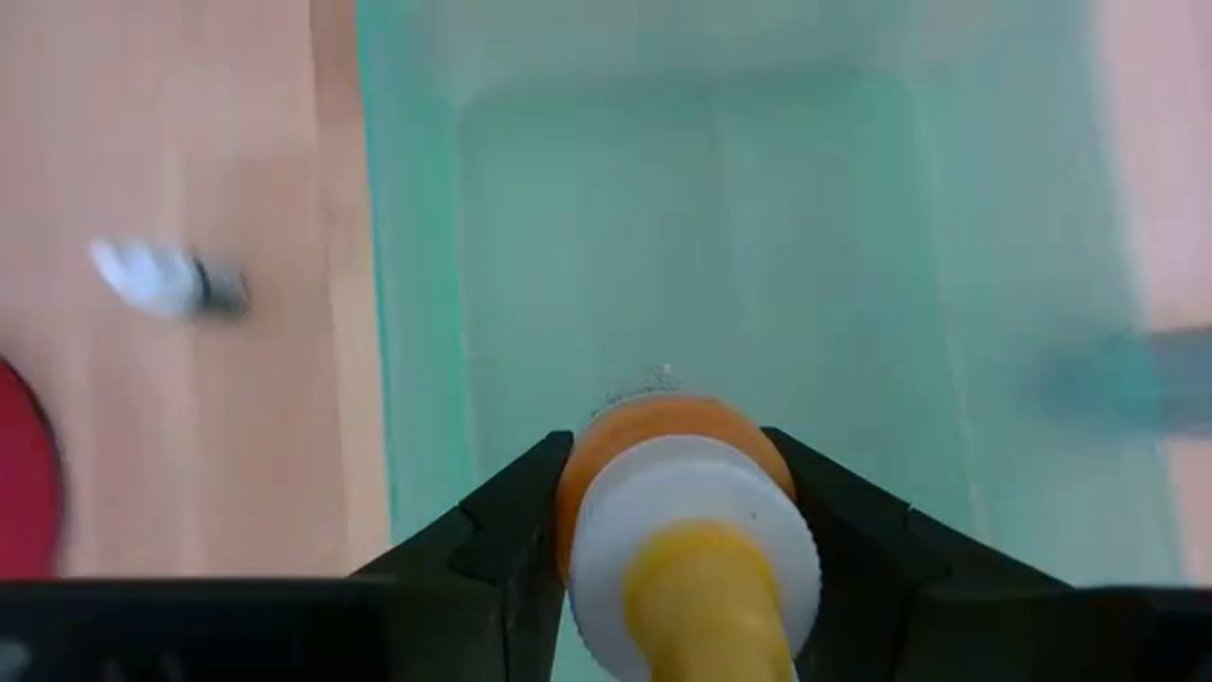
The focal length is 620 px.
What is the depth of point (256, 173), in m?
0.215
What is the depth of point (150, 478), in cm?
20.3
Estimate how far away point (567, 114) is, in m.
0.220
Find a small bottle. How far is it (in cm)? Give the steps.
Location: (178, 287)
Edge pixels: (95, 265), (246, 300)
Apparent span = √((246 - 95)² + (300 - 265)²) = 155 px
Real span ≈ 4.5 cm
Depth = focal length · real span / apparent span = 620 · 4.5 / 155 = 18.0 cm
